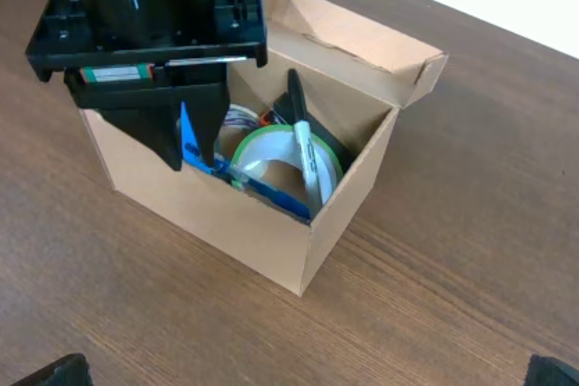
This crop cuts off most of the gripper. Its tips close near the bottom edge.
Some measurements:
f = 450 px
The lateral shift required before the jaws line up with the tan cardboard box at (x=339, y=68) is 2.0 cm right.
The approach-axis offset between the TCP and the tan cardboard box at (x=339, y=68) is 32.6 cm.
